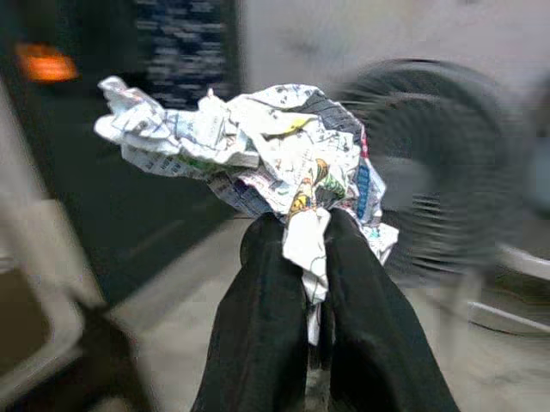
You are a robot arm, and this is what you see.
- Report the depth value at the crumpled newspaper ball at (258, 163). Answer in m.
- 0.089 meters
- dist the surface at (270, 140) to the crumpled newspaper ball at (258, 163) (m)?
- 0.010 meters
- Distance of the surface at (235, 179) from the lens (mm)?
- 91 millimeters
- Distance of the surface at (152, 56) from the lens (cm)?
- 87.6 centimeters
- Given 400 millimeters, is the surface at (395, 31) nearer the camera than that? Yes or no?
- no
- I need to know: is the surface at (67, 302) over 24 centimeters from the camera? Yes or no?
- yes
